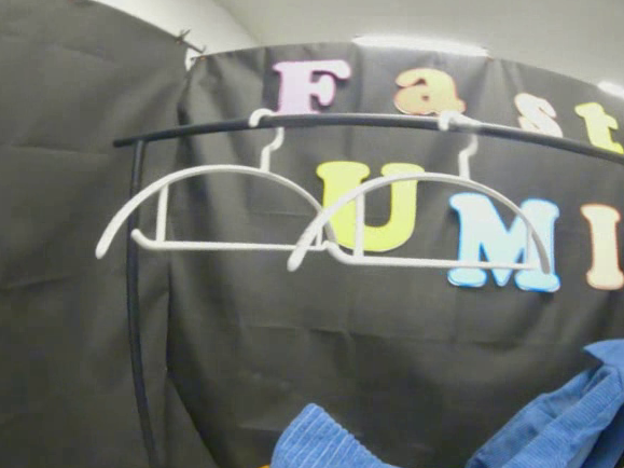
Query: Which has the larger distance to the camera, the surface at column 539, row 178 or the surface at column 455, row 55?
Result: Out of the surface at column 539, row 178 and the surface at column 455, row 55, the one further from the camera is the surface at column 455, row 55.
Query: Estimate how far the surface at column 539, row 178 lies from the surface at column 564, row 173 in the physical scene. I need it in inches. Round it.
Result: Going straight from the surface at column 564, row 173 to the surface at column 539, row 178 covers 5 in.
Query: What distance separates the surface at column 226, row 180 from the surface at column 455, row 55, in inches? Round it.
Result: A string stretched from the surface at column 226, row 180 to the surface at column 455, row 55 would measure 43 in.
